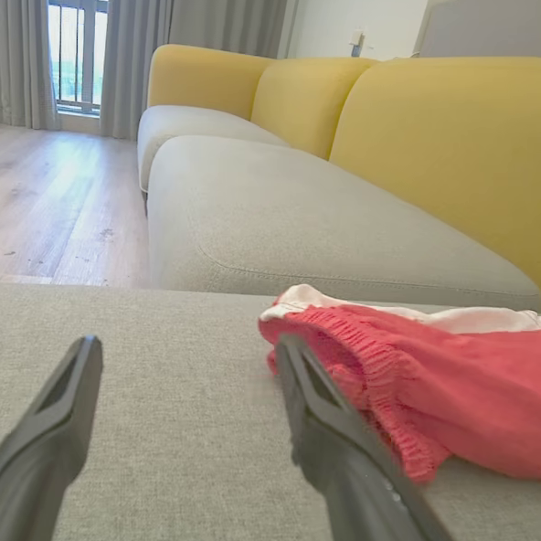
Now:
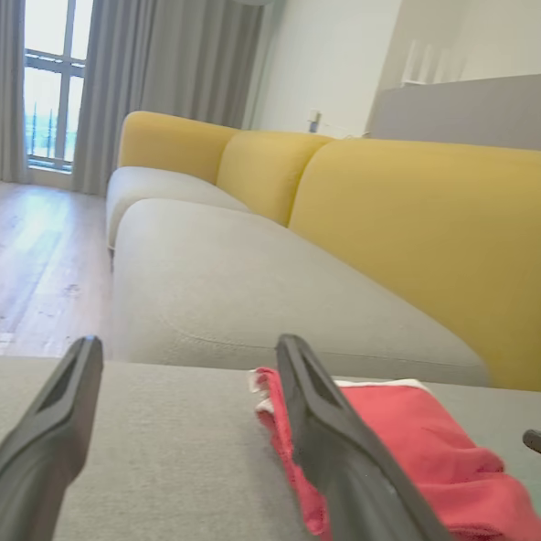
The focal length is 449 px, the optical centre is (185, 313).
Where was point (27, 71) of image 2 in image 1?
[50, 10]
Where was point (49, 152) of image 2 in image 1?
[77, 96]
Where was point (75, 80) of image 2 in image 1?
[99, 17]
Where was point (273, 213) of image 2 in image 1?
[312, 145]
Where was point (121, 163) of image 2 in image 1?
[150, 102]
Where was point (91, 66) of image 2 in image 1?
[116, 0]
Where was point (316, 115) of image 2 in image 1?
[359, 37]
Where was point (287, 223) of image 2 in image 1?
[327, 155]
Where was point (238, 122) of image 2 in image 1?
[273, 51]
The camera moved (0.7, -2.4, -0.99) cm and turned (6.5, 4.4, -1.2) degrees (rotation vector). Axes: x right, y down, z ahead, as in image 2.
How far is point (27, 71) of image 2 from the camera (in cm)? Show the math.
Match in image 1: (50, 10)
Lens distortion: too large to triangulate
Depth by eye ≈ 334.9 cm
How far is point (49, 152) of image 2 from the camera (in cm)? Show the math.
Match in image 1: (77, 96)
Lens distortion: small
Corrected for the turn = (77, 96) rotated by (-6.5, -4.4, 1.2) degrees = (50, 150)
Shift in y = 150 - 152 = -2 px, too small to triangulate
Depth by eye ≈ 358.3 cm
